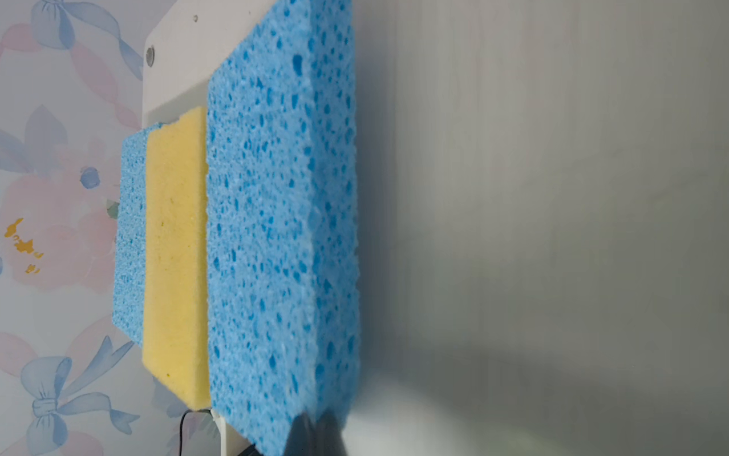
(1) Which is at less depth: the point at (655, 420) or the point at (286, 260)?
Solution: point at (655, 420)
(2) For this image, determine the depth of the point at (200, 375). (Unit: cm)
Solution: 15.1
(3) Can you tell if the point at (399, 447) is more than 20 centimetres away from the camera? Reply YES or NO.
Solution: NO
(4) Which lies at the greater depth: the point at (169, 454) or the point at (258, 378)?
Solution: point at (169, 454)
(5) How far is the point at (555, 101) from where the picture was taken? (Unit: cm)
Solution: 7.6
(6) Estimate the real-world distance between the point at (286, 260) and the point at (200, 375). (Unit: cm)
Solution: 8.7
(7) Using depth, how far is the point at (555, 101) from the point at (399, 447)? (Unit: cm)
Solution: 8.5
